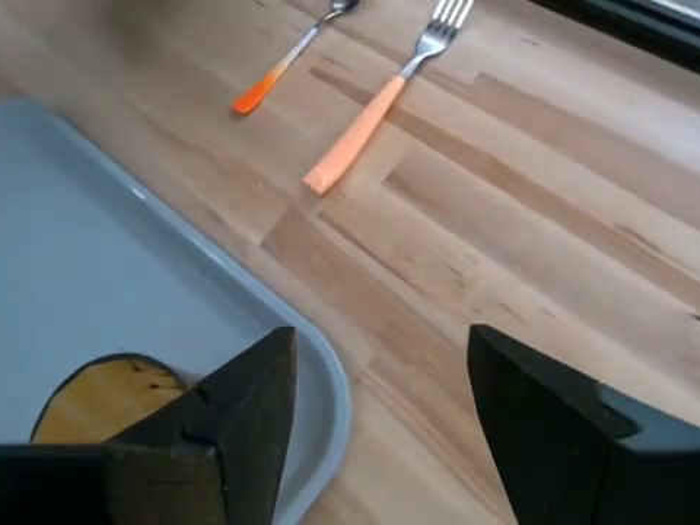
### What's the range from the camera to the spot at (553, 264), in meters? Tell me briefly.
Around 0.305 m.

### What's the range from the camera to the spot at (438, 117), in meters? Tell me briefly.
Around 0.352 m.

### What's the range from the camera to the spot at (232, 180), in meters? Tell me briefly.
Around 0.373 m.

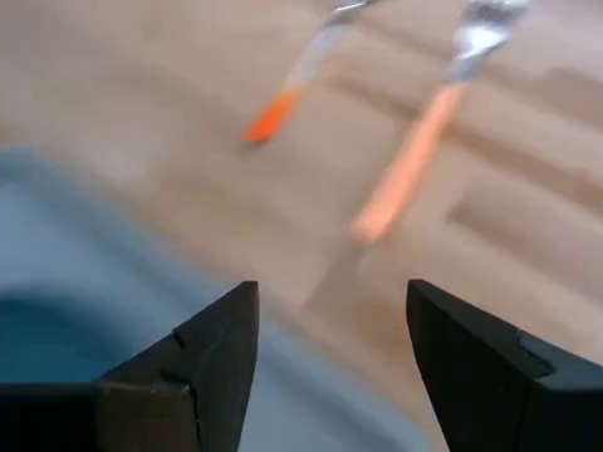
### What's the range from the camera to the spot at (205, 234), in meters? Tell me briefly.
Around 0.291 m.

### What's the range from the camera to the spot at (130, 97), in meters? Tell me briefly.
Around 0.329 m.

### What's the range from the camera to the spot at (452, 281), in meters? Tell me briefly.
Around 0.242 m.

